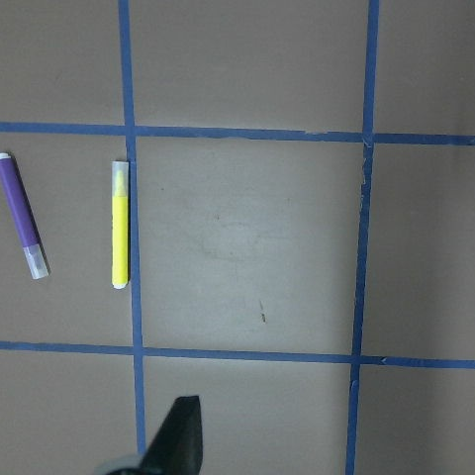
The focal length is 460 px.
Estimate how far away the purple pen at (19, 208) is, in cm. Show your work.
Real size ≈ 13.4 cm
Edges: (2, 152), (41, 277)
Size in pixels = √((41 - 2)² + (277 - 152)²) = 131 px
Distance from the camera = focal length · real size / size in pixels = 460 · 13.4 / 131 = 47.1 cm
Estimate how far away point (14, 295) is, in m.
0.50
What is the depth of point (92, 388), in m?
0.52
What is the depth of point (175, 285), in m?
0.49
